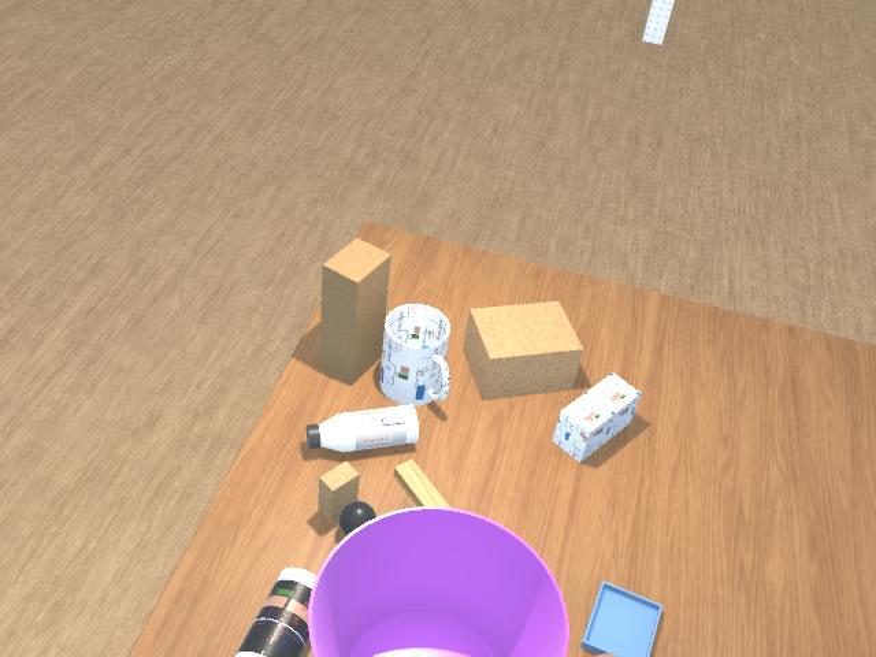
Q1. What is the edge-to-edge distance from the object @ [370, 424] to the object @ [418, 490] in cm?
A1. 2.3 cm

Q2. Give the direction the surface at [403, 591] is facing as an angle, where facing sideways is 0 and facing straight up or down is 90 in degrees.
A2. 16 deg

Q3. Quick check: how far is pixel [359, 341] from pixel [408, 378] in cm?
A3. 7.8 cm

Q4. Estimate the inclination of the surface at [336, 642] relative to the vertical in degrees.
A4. 15 deg

